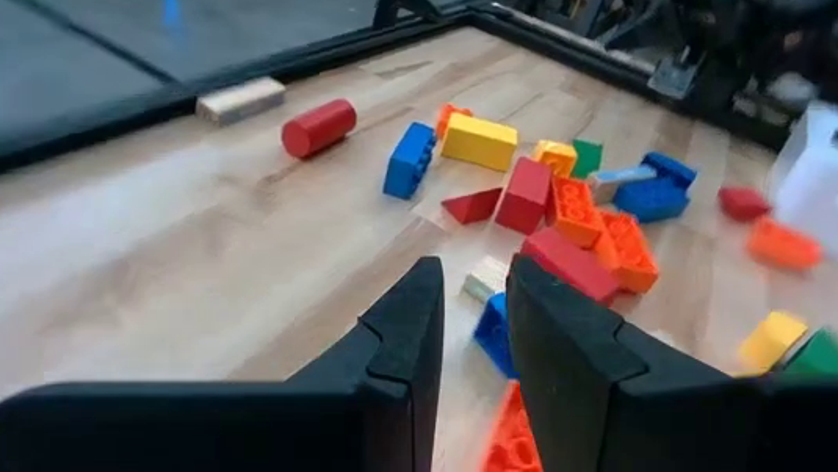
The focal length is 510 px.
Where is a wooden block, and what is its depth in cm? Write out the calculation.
Pixel: (226, 105)
Endpoints: (200, 115), (283, 87)
Apparent size = √((283 - 200)² + (115 - 87)²) = 88 px
Physical size ≈ 7.5 cm
Depth = focal length × physical size / apparent size = 510 × 7.5 / 88 = 43.5 cm
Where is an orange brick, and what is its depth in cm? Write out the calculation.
Pixel: (780, 245)
Endpoints: (777, 264), (793, 230)
Apparent size = √((793 - 777)² + (264 - 230)²) = 38 px
Physical size ≈ 3.3 cm
Depth = focal length × physical size / apparent size = 510 × 3.3 / 38 = 44.3 cm
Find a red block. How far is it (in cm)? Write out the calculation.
Pixel: (525, 196)
Endpoints: (505, 188), (547, 203)
Apparent size = √((547 - 505)² + (203 - 188)²) = 45 px
Physical size ≈ 3.2 cm
Depth = focal length × physical size / apparent size = 510 × 3.2 / 45 = 36.3 cm
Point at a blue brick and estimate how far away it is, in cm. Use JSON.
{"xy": [414, 149], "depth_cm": 38.1}
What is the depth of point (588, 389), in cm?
6.3
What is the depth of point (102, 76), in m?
2.109
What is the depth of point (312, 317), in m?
0.275
